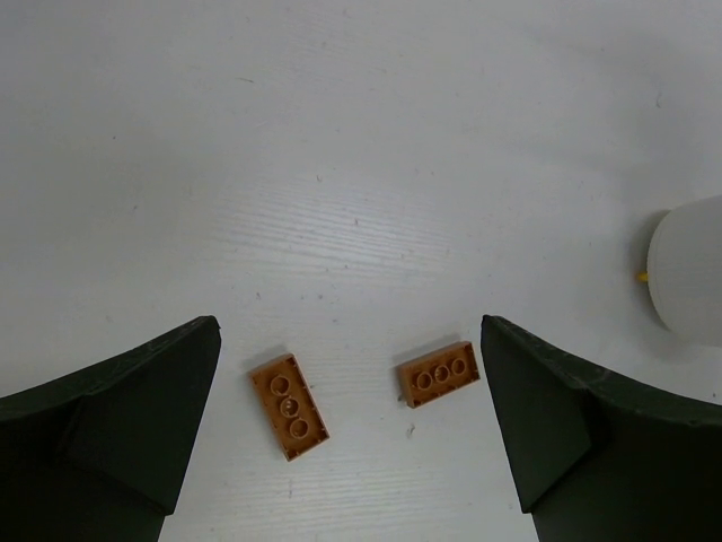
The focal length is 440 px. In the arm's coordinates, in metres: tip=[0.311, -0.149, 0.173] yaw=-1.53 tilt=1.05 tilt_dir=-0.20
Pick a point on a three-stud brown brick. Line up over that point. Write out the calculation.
Three-stud brown brick: at (291, 404)
Spot straight below the gripper: (262, 326)
Gap right in the image ~ 0.019 m
Gap up in the image ~ -0.053 m
Image right, in the arm's axes = (cos(yaw), sin(yaw)) = (cos(-1.53), sin(-1.53)) = (0.041, -0.999)
Image up, in the arm's axes = (-sin(yaw), cos(yaw)) = (0.999, 0.041)
Move = gap right * image right + gap up * image up = 0.019 * (0.041, -0.999) + (-0.053) * (0.999, 0.041) = (-0.052, -0.021) m
New position = tip + move = (0.311, -0.149) + (-0.052, -0.021) = (0.259, -0.170) m
Length of the move = sqrt((-0.052)**2 + (-0.021)**2) = 0.056 m
Lined up already (within 0.02 m)? 0.056 >= 0.02, so no
